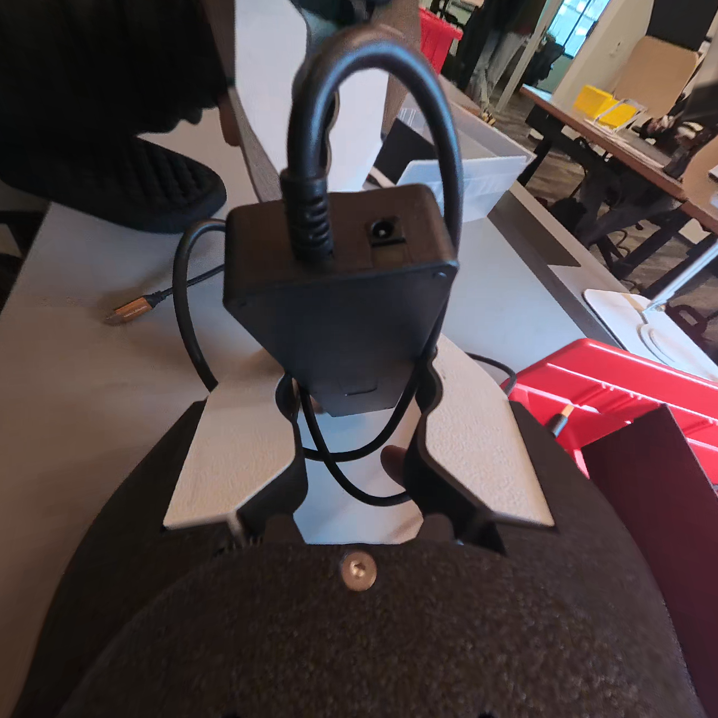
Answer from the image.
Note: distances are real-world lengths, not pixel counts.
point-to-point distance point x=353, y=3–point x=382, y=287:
0.147 meters.
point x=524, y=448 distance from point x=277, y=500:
0.061 meters.
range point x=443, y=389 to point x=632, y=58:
2.414 meters.
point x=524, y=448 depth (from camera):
0.076 meters.
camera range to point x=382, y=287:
0.058 meters.
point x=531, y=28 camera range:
2.718 meters.
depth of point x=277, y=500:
0.069 meters.
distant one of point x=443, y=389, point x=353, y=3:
Point x=353, y=3.
